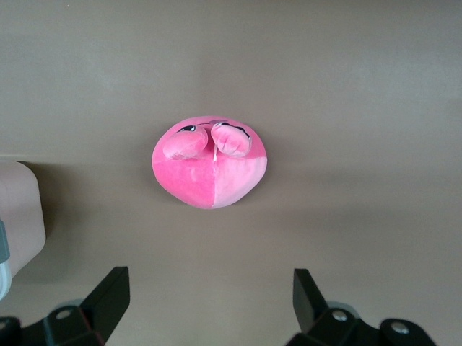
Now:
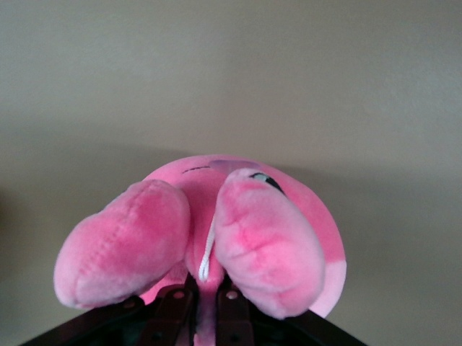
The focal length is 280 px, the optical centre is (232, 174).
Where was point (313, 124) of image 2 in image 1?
[253, 106]
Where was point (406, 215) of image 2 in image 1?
[313, 152]
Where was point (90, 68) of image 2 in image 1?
[119, 88]
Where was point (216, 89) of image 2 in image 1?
[195, 92]
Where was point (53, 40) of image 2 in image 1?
[95, 74]
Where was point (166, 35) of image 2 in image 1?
[162, 65]
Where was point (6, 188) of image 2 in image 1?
[71, 168]
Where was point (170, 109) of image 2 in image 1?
[169, 107]
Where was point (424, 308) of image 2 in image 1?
[334, 208]
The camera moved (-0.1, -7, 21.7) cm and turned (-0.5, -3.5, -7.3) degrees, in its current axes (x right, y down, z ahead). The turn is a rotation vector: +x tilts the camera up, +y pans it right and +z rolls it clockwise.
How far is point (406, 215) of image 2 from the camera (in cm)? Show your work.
Same point in image 1: (313, 152)
Lens distortion: small
Corrected for the turn = (313, 152) rotated by (0.5, 3.5, 7.3) degrees = (334, 161)
Shift in x = 334 - 406 = -72 px
Pixels from centre = 334 - 232 = 102 px
Depth = (focal length * move right - pixels from centre * move ahead) / shift = (280 * (-0.1) - 102 * 21.7) / (-72) = (-28 - 2213.4) / (-72) = -2241.4 / (-72) = 31.1 cm
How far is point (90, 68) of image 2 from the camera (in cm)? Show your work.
Same point in image 1: (119, 88)
Lens distortion: small
Corrected for the turn = (119, 88) rotated by (0.5, 3.5, 7.3) degrees = (150, 75)
Shift in x = 150 - 90 = 60 px
Pixels from centre = 150 - 232 = -82 px
Depth = (focal length * move right - pixels from centre * move ahead) / shift = (280 * (-0.1) - (-82) * 21.7) / 60 = (-28 - (-1779.4)) / 60 = 1751.4 / 60 = 29.2 cm
